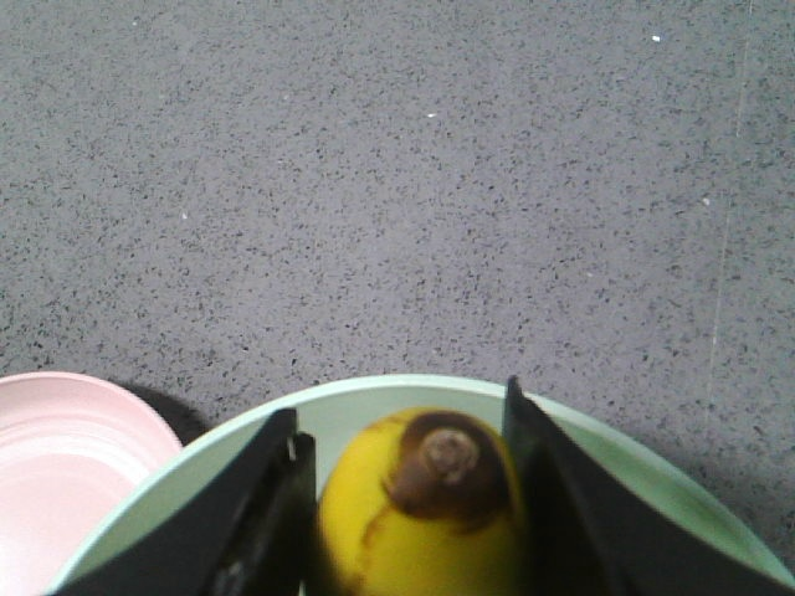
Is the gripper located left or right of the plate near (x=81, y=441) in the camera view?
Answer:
right
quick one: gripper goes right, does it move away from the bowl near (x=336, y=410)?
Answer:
yes
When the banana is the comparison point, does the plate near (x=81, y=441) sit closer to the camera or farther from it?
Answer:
farther
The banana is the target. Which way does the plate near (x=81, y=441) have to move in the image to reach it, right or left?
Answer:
right
